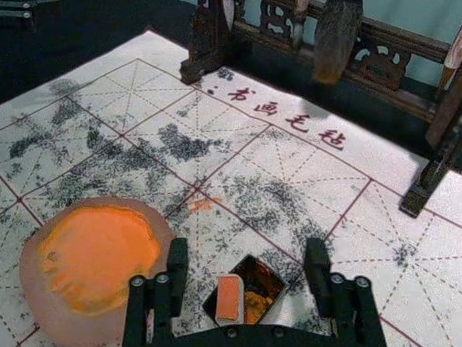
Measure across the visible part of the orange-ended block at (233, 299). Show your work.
Physical span ≈ 1.1 cm
Edge pixels: (217, 299), (243, 299)
Span in the image = 243 - 217 = 26 px
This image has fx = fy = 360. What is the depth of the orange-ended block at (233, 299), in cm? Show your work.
Distance from the camera = focal length × physical span / span in the image = 360 × 1.1 / 26 = 15.2 cm
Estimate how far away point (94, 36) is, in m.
0.479
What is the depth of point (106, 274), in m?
0.218
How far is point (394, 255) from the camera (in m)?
0.238
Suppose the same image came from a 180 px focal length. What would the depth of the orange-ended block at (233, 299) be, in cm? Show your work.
Distance from the camera = focal length × physical span / span in the image = 180 × 1.1 / 26 = 7.6 cm
